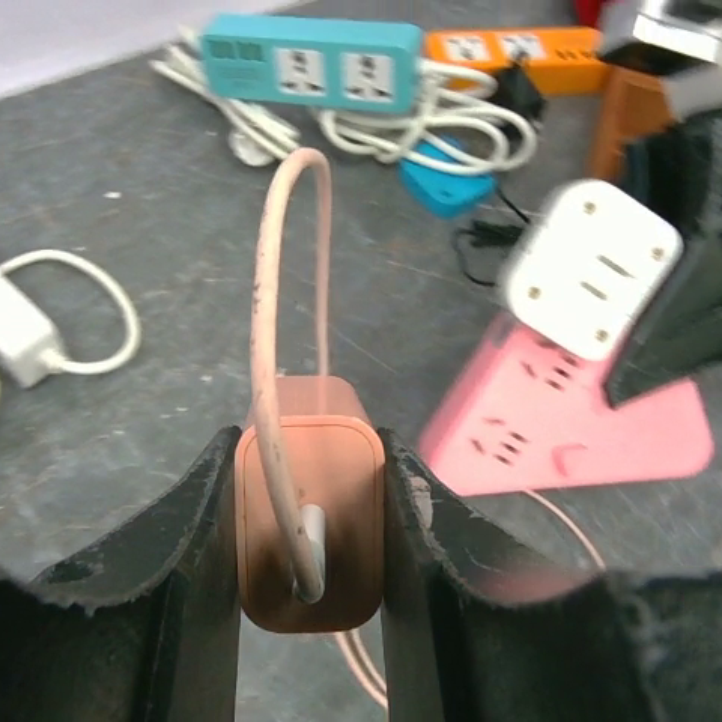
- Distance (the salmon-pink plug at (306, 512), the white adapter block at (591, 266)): 20 cm.
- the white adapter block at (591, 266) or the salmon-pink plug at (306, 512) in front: The salmon-pink plug.
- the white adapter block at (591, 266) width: 6 cm.
